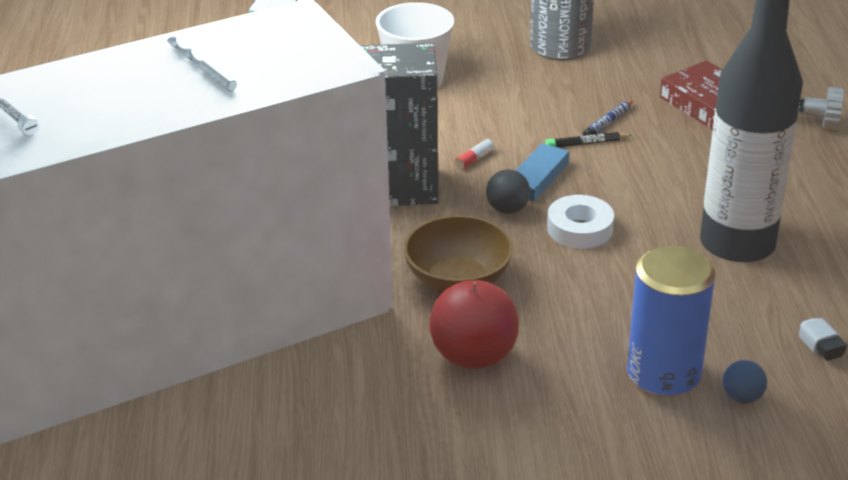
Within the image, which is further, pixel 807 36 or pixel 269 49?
pixel 807 36

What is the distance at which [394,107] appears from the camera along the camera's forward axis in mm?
1427

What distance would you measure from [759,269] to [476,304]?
0.322 m

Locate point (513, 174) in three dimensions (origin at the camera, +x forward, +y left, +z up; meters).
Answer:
(1.462, -0.091, 0.067)

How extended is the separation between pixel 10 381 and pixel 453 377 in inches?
15.02

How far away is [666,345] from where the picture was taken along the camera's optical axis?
4.004ft

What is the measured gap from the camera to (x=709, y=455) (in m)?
1.201

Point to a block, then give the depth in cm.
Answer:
(543, 168), 152.1 cm

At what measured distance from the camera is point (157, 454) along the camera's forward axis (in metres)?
1.211

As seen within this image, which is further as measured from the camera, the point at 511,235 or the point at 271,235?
the point at 511,235

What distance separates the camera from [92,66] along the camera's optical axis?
1224 mm

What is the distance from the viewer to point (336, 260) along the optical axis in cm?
129.4

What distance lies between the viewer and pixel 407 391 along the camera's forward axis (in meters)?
1.269

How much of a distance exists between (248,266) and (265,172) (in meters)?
0.094

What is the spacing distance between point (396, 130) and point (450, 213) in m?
0.109

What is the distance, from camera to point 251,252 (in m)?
1.242

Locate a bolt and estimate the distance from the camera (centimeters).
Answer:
(22,120), 112.8 centimeters

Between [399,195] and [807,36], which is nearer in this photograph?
[399,195]

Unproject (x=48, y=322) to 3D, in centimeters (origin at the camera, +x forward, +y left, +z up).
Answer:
(118.0, 30.9, -6.8)
